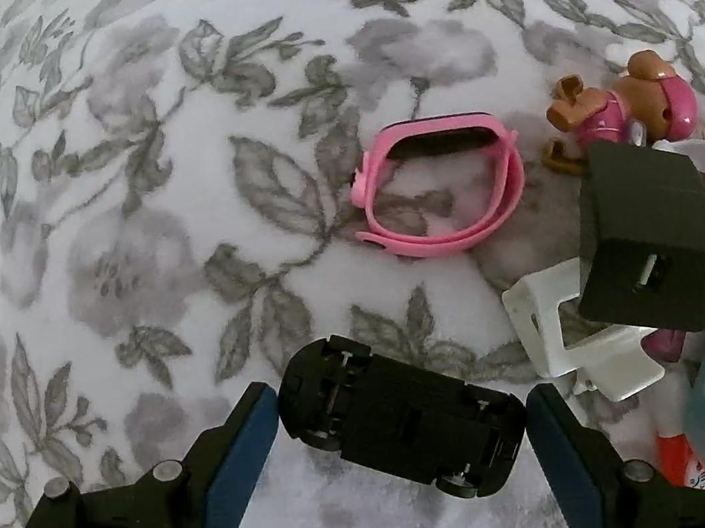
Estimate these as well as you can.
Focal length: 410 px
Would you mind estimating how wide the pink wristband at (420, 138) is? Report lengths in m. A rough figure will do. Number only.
0.06

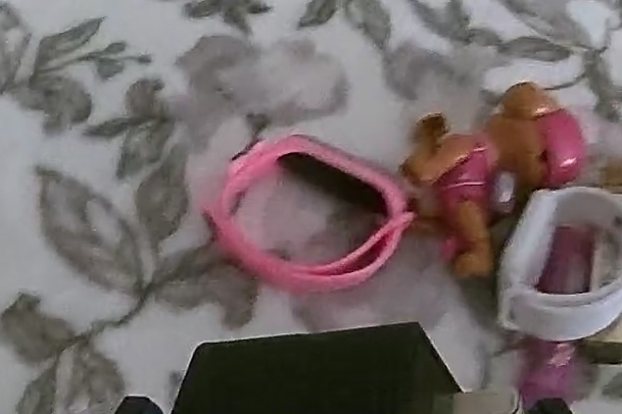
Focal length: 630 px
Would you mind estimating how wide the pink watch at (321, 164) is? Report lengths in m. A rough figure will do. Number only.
0.06

